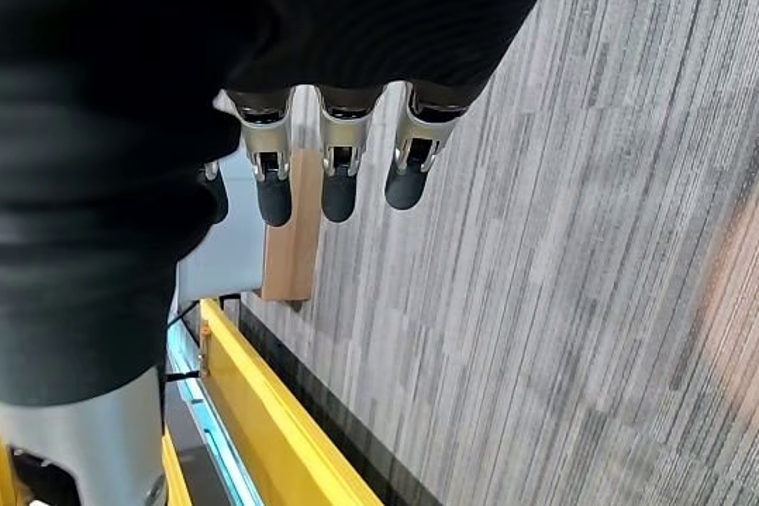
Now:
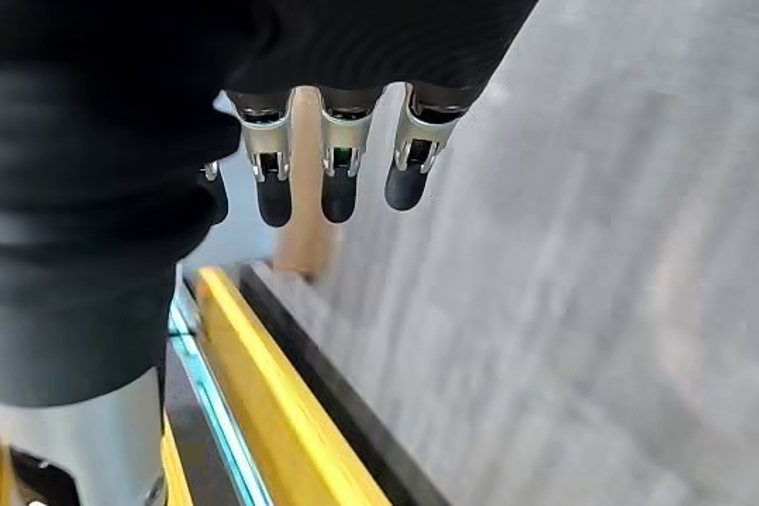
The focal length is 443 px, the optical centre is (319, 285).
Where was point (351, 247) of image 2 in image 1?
[327, 273]
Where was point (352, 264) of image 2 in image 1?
[330, 285]
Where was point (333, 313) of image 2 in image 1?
[316, 334]
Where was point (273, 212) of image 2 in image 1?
on the gripper
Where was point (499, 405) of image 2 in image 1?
[456, 382]
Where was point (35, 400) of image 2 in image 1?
on the gripper
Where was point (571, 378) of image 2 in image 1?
[504, 341]
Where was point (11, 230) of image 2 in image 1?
on the gripper
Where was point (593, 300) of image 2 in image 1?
[508, 271]
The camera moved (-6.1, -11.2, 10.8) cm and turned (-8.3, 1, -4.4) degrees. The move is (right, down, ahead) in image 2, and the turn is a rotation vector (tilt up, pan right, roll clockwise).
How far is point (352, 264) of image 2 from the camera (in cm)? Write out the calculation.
In image 1: (330, 285)
Lens distortion: small
Without the rotation = (330, 285) rotated by (8.3, -1, 4.4) degrees = (325, 221)
Parallax in y = 221 − 264 = -43 px
Pixels from centre = 221 − 285 = -64 px
Depth = (focal length × move down − pixels from centre × move ahead) ÷ parallax = (443 × (-11.2) − (-64) × 10.8) ÷ (-43) = (-4961.6 − (-691.2)) ÷ (-43) = -4270.4 ÷ (-43) = 99.3 cm
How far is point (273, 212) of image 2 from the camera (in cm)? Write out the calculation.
In image 1: it moves with the camera, so can't triangulate
Depth ≈ 18.9 cm
